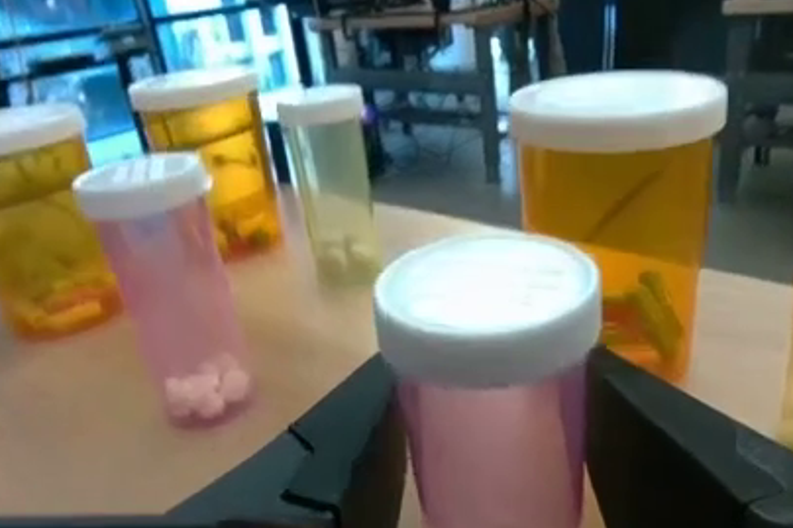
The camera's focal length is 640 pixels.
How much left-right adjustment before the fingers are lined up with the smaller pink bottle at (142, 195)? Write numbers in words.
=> left by seven centimetres
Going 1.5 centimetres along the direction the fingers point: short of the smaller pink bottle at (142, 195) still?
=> yes
